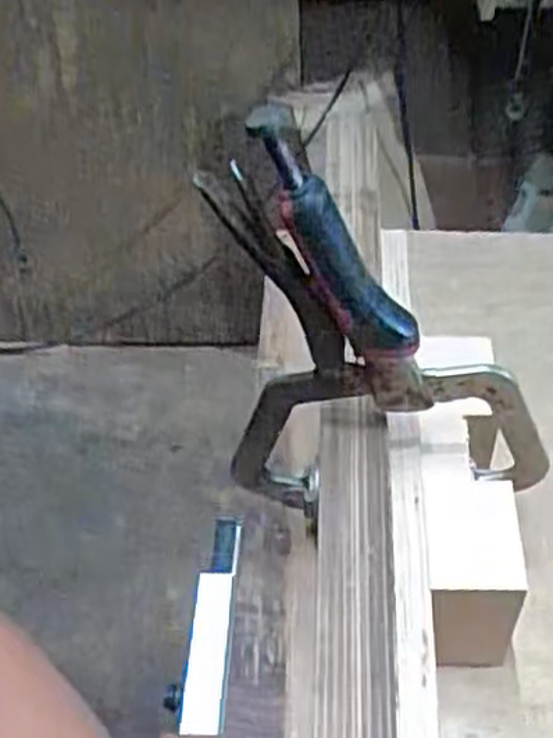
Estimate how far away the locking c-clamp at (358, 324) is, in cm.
42.6
